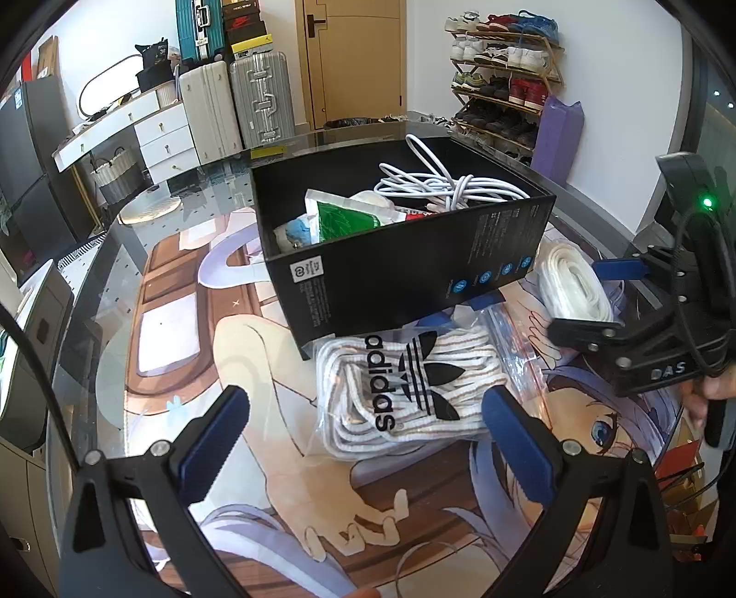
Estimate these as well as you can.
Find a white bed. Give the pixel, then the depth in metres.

No white bed visible

